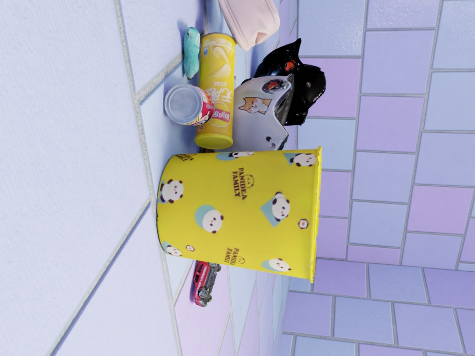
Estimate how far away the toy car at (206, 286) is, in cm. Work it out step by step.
Opposite edges: (210, 262), (197, 305)
True size parallel to the image plane ~ 9.4 cm
Size in pixels = sqrt((210 - 197)**2 + (305 - 262)**2) = 45 px
Focal length ~ 470 px
Depth = focal length * true size / size in pixels = 470 * 9.4 / 45 = 98.2 cm
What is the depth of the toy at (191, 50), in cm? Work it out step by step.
Opposite edges: (191, 27), (190, 79)
True size parallel to the image plane ~ 9.5 cm
Size in pixels = sqrt((191 - 190)**2 + (79 - 27)**2) = 52 px
Depth = focal length * true size / size in pixels = 470 * 9.5 / 52 = 85.9 cm
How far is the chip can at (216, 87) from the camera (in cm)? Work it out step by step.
Opposite edges: (217, 32), (213, 149)
True size parallel to the image plane ~ 22.2 cm
Size in pixels = sqrt((217 - 213)**2 + (149 - 32)**2) = 117 px
Depth = focal length * true size / size in pixels = 470 * 22.2 / 117 = 89.2 cm
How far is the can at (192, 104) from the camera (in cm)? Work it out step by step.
Opposite edges: (163, 104), (214, 104)
True size parallel to the image plane ~ 8.6 cm
Size in pixels = 214 - 163 = 51 px
Depth = focal length * true size / size in pixels = 470 * 8.6 / 51 = 79.3 cm
